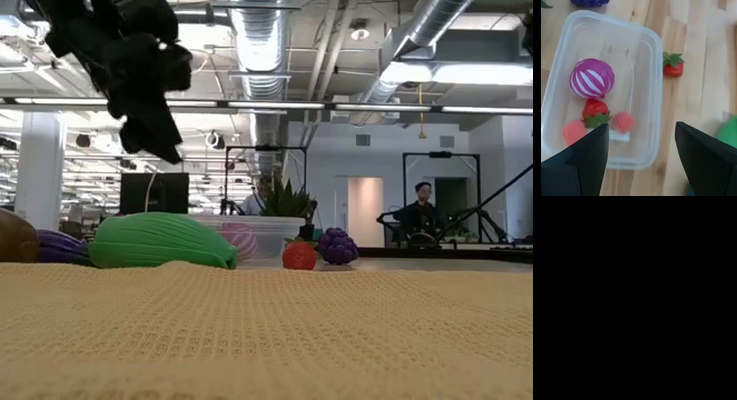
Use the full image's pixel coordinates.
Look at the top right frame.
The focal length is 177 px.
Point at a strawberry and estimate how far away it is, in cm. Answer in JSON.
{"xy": [595, 110], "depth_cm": 20.1}
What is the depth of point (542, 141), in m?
0.156
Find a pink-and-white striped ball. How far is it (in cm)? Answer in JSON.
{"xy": [592, 77], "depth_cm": 18.9}
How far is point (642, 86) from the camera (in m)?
0.248
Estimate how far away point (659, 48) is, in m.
0.225
